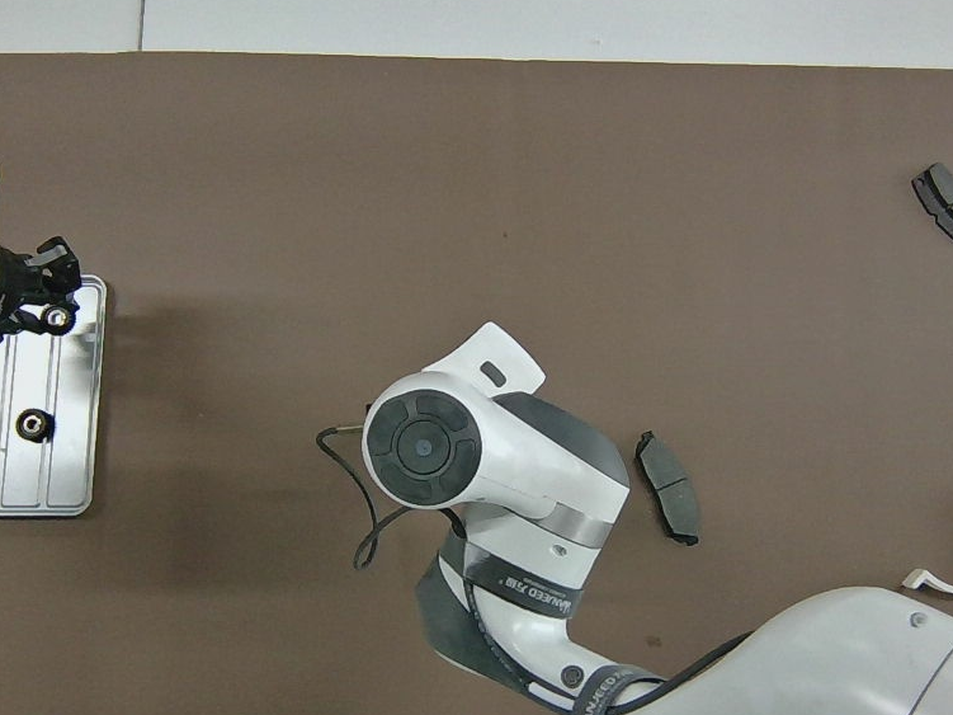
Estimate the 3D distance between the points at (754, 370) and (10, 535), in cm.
75.8
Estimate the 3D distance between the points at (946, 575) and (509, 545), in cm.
53.4
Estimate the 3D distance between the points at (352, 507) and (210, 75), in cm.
48.3
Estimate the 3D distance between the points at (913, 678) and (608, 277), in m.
0.561
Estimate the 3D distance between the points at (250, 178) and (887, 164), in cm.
67.1
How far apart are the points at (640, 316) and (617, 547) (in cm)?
23.5
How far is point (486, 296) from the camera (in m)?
0.894
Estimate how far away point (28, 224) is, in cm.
89.7
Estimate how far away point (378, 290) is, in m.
0.893
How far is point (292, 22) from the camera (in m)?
0.936
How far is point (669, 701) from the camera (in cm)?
48.3
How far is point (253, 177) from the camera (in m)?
0.902
